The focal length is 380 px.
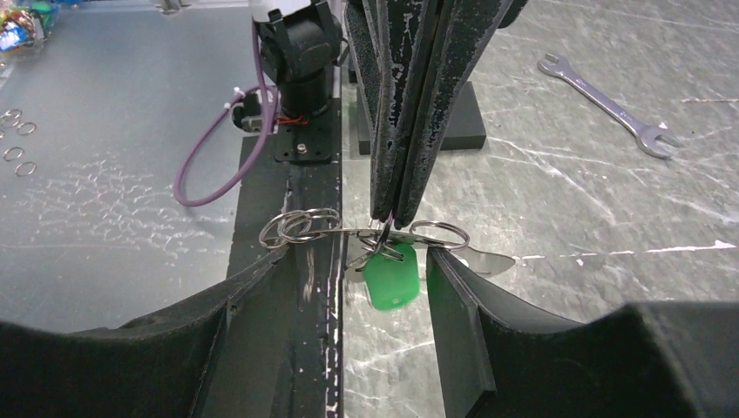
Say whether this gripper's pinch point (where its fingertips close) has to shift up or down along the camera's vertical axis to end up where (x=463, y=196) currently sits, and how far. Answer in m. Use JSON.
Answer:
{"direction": "up", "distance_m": 0.032}

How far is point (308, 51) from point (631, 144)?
423 millimetres

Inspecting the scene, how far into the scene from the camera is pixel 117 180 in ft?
1.51

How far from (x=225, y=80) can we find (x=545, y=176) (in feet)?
1.53

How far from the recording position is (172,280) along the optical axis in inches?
15.45

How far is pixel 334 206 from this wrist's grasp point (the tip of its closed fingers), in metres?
0.30

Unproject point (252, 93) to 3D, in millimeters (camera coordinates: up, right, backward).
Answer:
(163, -177, -539)

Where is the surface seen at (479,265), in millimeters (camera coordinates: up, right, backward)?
(-61, 110, -402)

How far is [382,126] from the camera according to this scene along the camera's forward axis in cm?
9.8

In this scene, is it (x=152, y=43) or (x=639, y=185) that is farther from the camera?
(x=152, y=43)

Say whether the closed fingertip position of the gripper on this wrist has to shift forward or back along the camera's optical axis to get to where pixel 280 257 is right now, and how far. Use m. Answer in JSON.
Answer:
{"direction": "back", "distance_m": 0.021}

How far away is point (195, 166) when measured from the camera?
472 millimetres

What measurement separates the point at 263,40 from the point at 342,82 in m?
0.17

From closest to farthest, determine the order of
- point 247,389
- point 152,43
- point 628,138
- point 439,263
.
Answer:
1. point 247,389
2. point 439,263
3. point 628,138
4. point 152,43

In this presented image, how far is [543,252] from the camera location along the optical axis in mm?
409

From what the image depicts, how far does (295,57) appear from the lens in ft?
1.33

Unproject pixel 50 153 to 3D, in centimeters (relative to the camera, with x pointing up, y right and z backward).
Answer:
(7.0, -42.5, -48.6)

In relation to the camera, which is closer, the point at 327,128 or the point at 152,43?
the point at 327,128

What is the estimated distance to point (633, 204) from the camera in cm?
44.0

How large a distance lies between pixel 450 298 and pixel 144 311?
383mm

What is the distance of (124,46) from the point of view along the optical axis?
23.68 inches

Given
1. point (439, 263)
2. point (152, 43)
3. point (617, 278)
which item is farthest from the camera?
point (152, 43)

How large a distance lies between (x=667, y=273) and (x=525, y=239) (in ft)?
0.49

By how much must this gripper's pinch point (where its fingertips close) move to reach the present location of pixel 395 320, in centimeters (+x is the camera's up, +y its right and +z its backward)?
(-9.2, 2.4, -22.3)

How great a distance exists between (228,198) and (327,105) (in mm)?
176

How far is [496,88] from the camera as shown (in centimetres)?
54.6

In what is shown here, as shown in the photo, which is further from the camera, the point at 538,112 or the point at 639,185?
the point at 538,112
